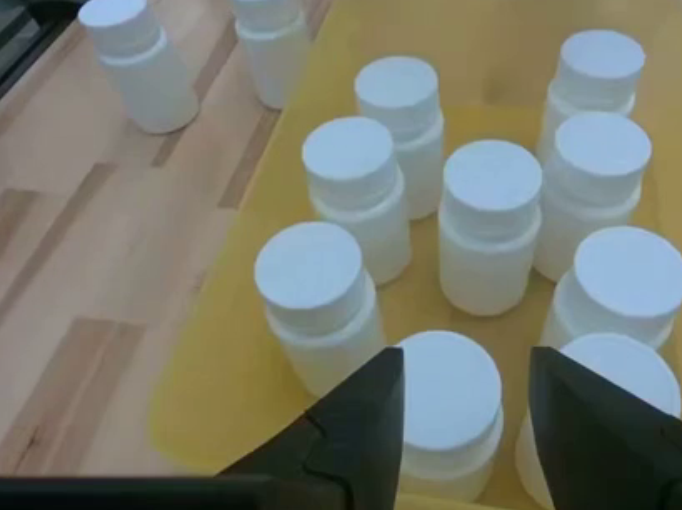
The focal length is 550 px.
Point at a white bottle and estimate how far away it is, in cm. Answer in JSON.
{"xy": [137, 54], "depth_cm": 29.0}
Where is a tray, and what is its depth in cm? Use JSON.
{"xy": [489, 32], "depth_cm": 29.2}
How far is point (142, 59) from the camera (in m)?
0.292
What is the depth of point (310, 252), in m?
0.180
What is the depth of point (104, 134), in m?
0.332
